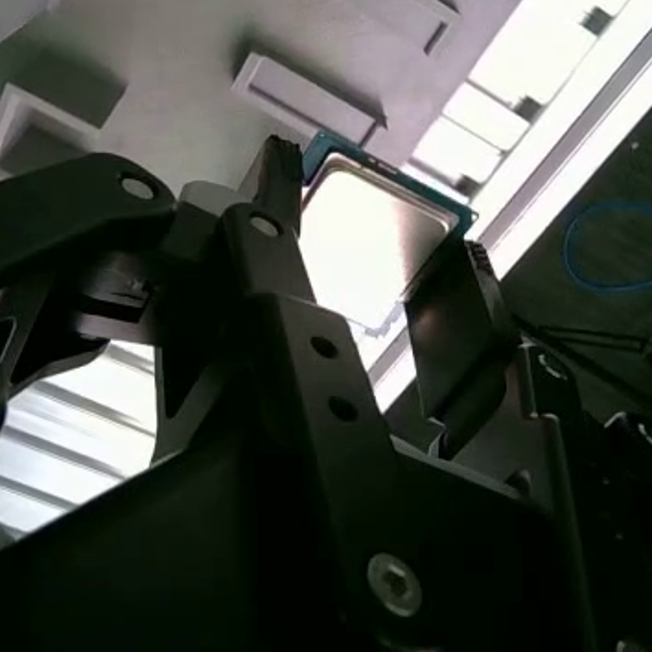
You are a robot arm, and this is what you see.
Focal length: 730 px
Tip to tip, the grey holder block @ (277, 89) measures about 5.3 centimeters.
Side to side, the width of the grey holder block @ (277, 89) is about 1.8 centimeters.
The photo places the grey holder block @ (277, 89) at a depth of 26.8 centimeters.
